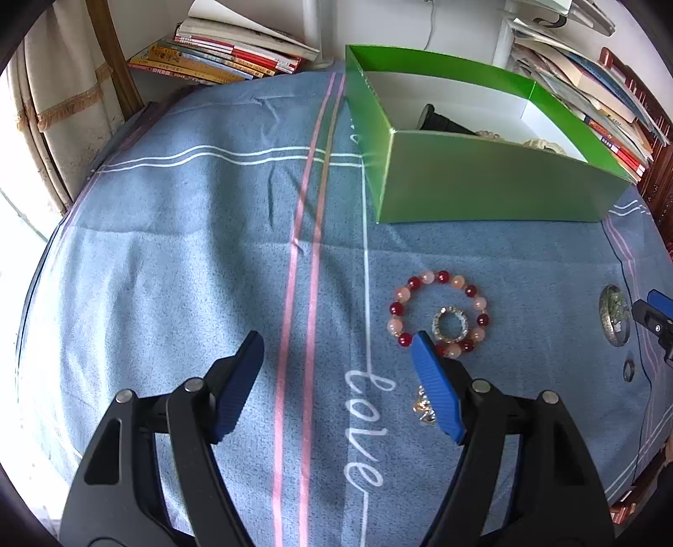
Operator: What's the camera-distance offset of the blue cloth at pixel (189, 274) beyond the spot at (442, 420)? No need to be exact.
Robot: Approx. 83 mm.
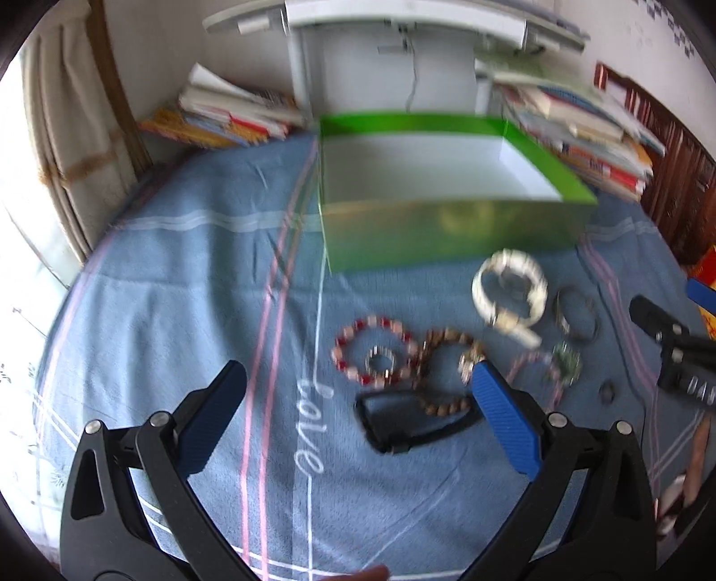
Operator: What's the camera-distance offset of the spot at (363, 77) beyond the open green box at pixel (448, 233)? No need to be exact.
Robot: Approx. 231 mm.
